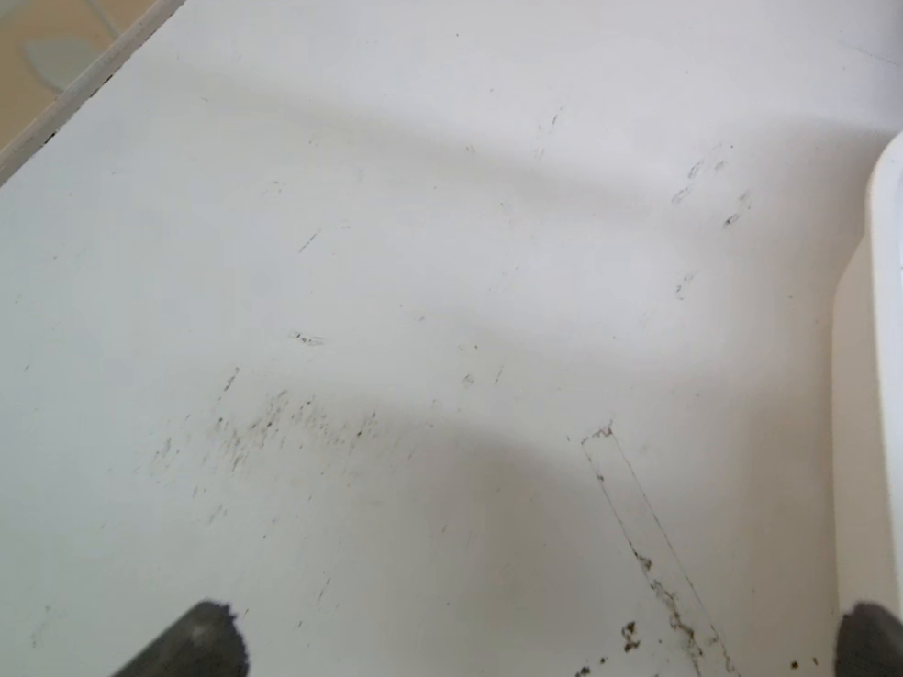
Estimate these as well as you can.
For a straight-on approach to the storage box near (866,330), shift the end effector four inches right and zero inches up.
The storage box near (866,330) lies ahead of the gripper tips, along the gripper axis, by three inches.
